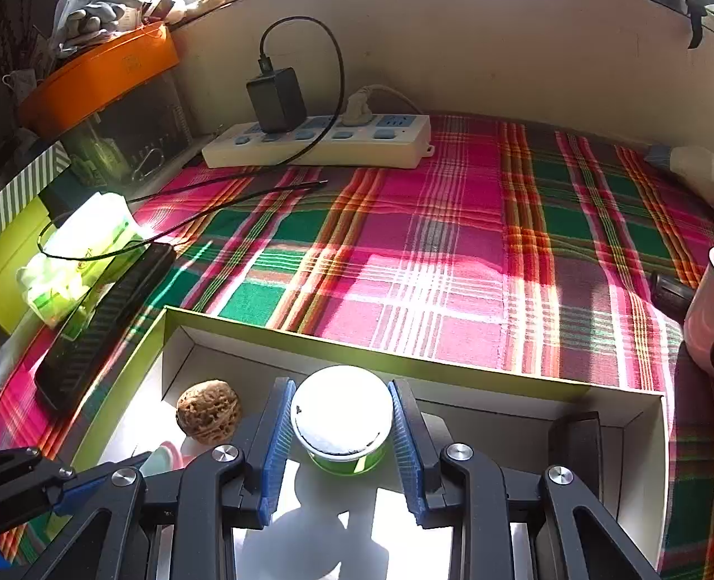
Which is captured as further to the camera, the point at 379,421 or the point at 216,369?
the point at 216,369

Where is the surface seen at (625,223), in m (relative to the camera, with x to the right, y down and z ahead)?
(0.212, -0.054, 0.205)

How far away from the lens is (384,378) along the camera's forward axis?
5.47 inches

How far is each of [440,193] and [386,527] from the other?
8.86 inches

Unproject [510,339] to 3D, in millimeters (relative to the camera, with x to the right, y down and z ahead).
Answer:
(78, 25, 161)

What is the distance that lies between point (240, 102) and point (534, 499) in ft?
1.749

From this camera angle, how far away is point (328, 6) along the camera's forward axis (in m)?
0.299

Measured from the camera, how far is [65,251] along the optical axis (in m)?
0.226

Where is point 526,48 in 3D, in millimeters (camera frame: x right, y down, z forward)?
(186, -260, 268)

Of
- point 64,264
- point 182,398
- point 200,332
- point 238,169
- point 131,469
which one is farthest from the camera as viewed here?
point 238,169

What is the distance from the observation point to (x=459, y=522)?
0.062m

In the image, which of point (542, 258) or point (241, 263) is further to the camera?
point (241, 263)

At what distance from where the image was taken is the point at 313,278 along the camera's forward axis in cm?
21.0

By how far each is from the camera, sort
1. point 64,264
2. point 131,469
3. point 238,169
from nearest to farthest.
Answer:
1. point 131,469
2. point 64,264
3. point 238,169

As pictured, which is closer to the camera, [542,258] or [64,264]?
[542,258]

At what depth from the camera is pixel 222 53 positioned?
1.222 feet

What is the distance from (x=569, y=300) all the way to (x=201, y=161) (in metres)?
0.436

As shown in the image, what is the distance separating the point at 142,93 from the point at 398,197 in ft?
1.284

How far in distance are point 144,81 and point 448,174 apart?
39.5 centimetres

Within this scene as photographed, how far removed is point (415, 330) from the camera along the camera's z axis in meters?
0.174

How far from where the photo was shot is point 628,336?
0.146 m

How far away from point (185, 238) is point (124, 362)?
0.410 ft

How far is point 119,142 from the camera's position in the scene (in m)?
0.346
